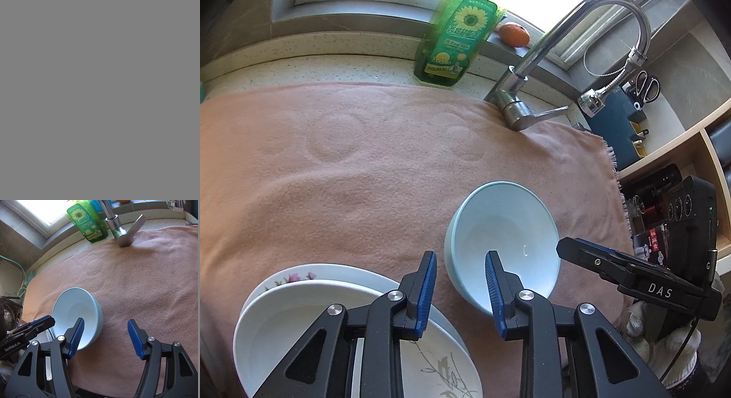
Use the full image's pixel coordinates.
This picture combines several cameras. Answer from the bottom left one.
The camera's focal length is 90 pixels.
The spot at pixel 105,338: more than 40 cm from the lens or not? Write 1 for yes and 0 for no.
0

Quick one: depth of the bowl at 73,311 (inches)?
7.4

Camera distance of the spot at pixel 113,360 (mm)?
151

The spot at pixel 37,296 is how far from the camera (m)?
0.349

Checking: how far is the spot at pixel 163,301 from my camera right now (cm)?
13.8

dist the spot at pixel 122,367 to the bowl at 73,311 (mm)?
150

